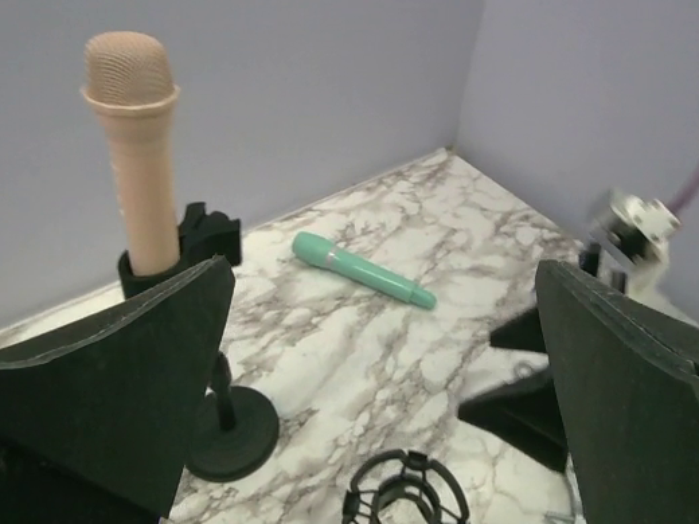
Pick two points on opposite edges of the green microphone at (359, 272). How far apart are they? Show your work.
Actual size ≈ 23.4 cm
Edges: (293, 240), (432, 307)
Apparent size = sqrt((432 - 293)^2 + (307 - 240)^2) = 154 px
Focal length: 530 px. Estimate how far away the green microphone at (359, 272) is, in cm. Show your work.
Distance = focal length * actual size / apparent size = 530 * 23.4 / 154 = 80.5 cm
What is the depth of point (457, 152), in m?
1.145
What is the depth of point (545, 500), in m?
0.590
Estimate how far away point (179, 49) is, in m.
0.629
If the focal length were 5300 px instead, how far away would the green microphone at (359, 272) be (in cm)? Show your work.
Distance = focal length * actual size / apparent size = 5300 * 23.4 / 154 = 805.3 cm
